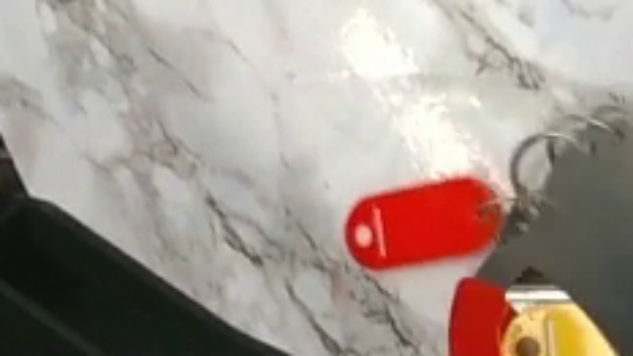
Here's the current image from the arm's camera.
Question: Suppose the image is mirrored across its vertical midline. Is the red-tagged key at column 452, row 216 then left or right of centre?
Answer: left

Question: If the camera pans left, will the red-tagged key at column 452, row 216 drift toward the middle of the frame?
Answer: no

